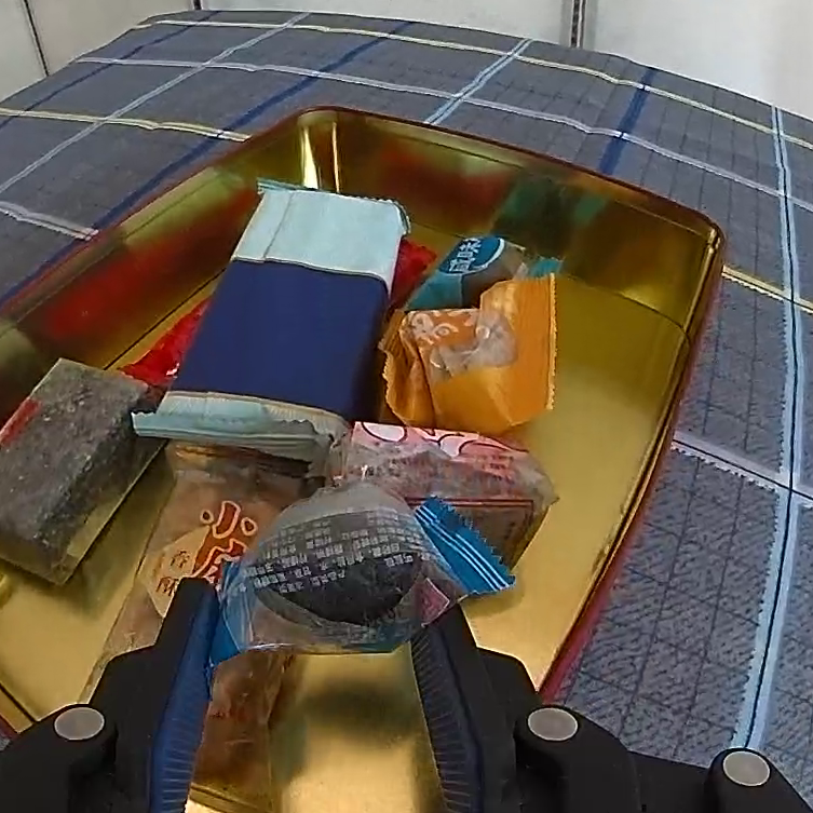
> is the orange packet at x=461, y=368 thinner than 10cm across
yep
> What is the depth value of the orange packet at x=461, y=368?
17.0cm
